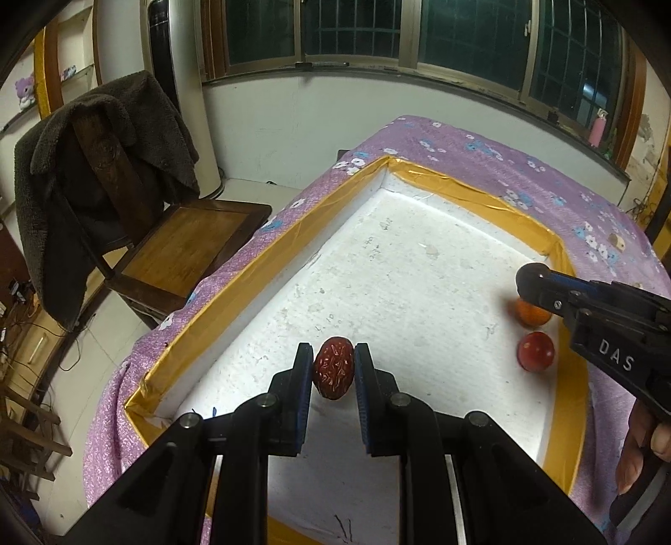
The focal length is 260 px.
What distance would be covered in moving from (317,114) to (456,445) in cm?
148.4

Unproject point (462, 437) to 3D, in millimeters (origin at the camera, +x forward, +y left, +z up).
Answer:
(61, -40, -47)

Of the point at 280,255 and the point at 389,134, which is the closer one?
the point at 280,255

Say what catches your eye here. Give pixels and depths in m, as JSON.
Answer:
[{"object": "wooden chair", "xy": [189, 247], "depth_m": 0.610}, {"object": "dark coat", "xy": [155, 115], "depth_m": 0.493}, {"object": "white foam tray", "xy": [420, 268], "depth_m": 0.193}, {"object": "wrinkled red date", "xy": [334, 373], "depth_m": 0.106}]

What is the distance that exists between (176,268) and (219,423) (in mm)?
611

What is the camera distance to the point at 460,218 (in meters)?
0.239

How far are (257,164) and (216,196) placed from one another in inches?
14.41

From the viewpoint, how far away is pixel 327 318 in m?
0.161

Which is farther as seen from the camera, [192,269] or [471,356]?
[192,269]

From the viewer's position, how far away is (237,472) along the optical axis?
0.046 m

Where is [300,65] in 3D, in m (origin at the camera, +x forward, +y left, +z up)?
(0.951, 0.165, 1.101)

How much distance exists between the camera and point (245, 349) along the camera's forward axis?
0.143 m

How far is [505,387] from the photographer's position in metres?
0.132

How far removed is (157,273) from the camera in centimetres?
55.0

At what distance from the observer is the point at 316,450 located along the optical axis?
0.111 meters

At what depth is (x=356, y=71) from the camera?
0.938 meters

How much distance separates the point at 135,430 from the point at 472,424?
0.127 meters

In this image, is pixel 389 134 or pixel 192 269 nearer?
pixel 389 134
